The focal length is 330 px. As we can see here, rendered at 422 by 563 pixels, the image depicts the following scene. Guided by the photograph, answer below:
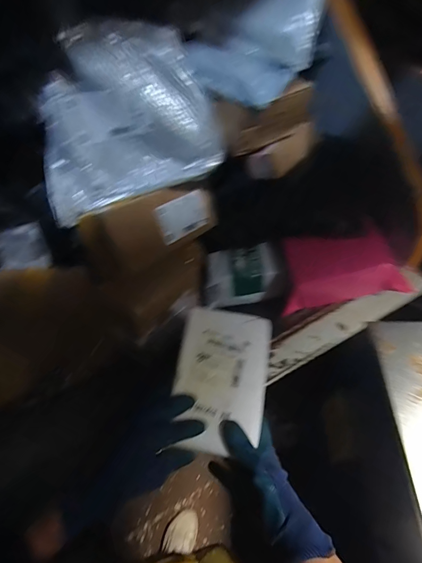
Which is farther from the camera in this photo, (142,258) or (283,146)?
(283,146)

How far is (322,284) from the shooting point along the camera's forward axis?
659 mm

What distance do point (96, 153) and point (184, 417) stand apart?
0.455 meters

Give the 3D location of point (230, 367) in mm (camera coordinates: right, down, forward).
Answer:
(30, 128, 497)

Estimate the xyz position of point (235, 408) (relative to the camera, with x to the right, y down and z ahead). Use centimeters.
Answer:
(3.5, 17.9, 46.9)

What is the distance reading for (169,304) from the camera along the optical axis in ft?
2.079

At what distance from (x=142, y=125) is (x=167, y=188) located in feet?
0.371

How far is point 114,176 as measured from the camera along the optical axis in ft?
1.979

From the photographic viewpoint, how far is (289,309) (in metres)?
0.665

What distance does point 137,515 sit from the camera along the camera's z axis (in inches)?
45.59

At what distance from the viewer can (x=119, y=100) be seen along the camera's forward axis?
0.551 m

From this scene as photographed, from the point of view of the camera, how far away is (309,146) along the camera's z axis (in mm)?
694

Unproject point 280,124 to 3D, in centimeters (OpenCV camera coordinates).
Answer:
(13.0, -29.4, 62.8)

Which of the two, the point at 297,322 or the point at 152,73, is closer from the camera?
the point at 152,73

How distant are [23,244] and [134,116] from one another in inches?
11.11

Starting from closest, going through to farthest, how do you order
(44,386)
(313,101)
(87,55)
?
1. (87,55)
2. (44,386)
3. (313,101)

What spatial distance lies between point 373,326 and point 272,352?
209 mm

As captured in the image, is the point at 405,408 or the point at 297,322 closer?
the point at 405,408

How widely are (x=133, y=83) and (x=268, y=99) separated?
0.227m

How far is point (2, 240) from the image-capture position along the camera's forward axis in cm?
52.0

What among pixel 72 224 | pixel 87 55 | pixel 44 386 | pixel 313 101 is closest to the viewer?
pixel 87 55

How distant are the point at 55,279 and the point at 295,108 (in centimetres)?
53.1

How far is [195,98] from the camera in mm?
590
